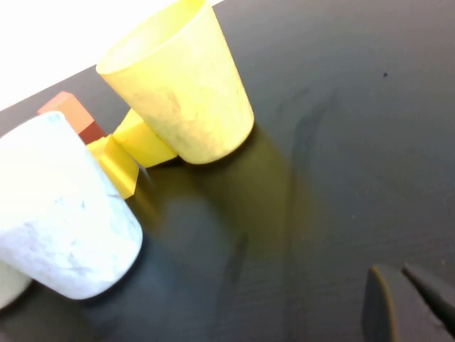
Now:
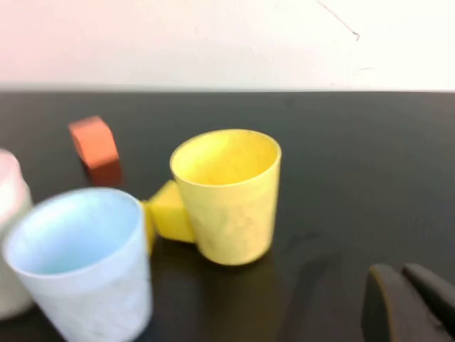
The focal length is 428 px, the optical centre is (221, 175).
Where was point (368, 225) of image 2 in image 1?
[362, 53]
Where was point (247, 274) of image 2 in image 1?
[238, 159]
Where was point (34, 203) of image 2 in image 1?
hidden
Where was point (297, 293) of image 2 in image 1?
[296, 150]
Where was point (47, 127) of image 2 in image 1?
hidden
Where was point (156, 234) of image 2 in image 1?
[138, 167]
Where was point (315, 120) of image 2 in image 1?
out of view
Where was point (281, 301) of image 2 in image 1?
[280, 166]
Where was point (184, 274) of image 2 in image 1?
[173, 188]
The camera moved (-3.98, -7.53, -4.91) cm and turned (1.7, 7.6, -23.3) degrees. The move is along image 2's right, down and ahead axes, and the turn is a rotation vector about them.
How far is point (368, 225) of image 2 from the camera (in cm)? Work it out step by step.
Match in image 1: (362, 53)
Lens distortion: small
Corrected for the turn = (362, 53) rotated by (-1.7, -7.6, 23.3) degrees = (334, 122)
Parallax in y = 122 - 225 = -103 px
Pixels from centre = 122 - 175 = -53 px
Depth = (focal length * move down - pixels from centre * move ahead) / parallax = (428 * (-7.53) - (-53) * (-4.91)) / (-103) = (-3222.84 - 260.23) / (-103) = -3483.07 / (-103) = 33.8 cm
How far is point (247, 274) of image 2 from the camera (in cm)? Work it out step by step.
Match in image 1: (238, 159)
Lens distortion: small
Corrected for the turn = (238, 159) rotated by (-1.7, -7.6, 23.3) degrees = (185, 168)
Parallax in y = 168 - 274 = -106 px
Pixels from centre = 168 - 175 = -7 px
Depth = (focal length * move down - pixels from centre * move ahead) / parallax = (428 * (-7.53) - (-7) * (-4.91)) / (-106) = (-3222.84 - 34.37) / (-106) = -3257.21 / (-106) = 30.7 cm
